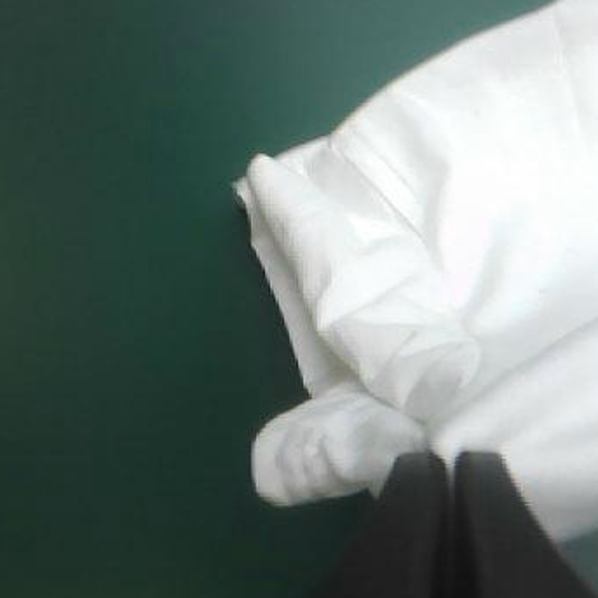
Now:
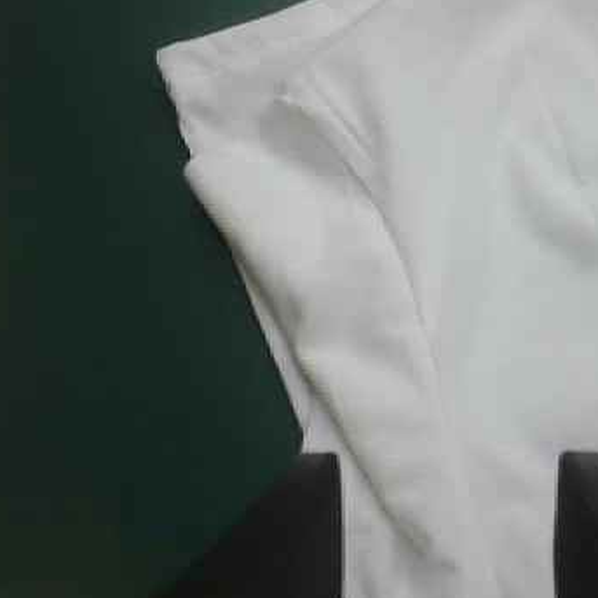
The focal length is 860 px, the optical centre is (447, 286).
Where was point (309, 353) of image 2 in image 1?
out of view
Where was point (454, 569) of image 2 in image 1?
out of view
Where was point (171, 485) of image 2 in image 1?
out of view
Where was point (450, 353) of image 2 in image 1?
out of view
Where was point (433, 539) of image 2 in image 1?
out of view
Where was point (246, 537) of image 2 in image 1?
on the gripper
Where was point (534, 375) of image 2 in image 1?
out of view
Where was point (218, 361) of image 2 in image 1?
out of view
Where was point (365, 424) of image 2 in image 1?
out of view
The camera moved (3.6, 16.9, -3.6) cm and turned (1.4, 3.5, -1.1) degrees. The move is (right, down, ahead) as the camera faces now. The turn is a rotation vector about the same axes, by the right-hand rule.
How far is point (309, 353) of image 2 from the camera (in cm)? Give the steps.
Same point in image 1: out of view, so can't triangulate
Depth by eye ≈ 32.5 cm
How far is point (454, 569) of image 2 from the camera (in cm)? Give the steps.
Same point in image 1: out of view, so can't triangulate
Depth by eye ≈ 30.3 cm
